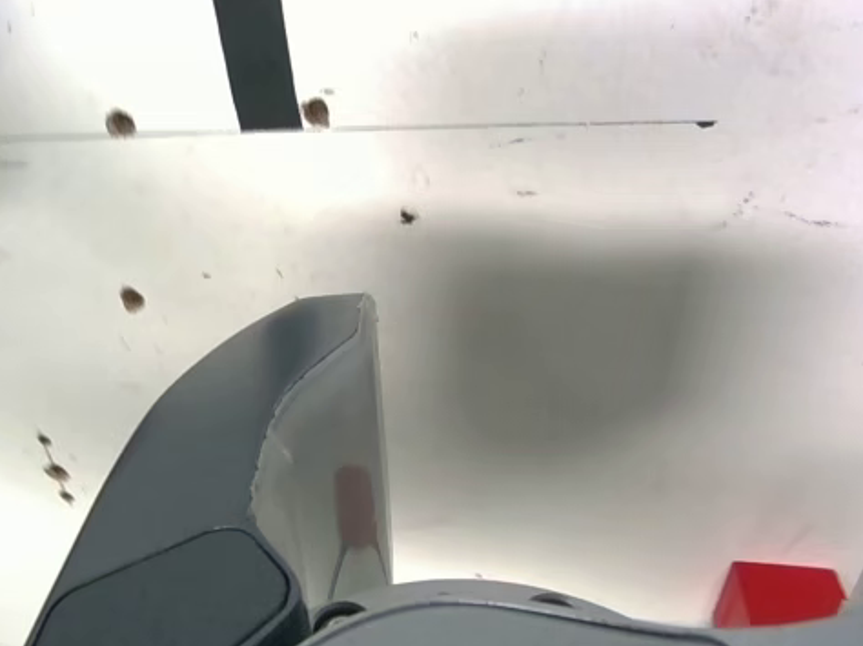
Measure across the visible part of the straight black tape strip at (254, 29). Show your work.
True size ≈ 1.9 cm
Opposite edges: (220, 35), (285, 24)
Size in the image = sqrt((285 - 220)^2 + (35 - 24)^2) = 66 px
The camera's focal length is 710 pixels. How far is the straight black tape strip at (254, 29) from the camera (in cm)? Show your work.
Depth = focal length * true size / size in the image = 710 * 1.9 / 66 = 20.4 cm
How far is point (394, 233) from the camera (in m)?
0.233
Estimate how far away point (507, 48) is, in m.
0.194
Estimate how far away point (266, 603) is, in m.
0.068
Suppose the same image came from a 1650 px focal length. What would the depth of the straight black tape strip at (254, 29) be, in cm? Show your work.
Depth = focal length * true size / size in the image = 1650 * 1.9 / 66 = 47.5 cm
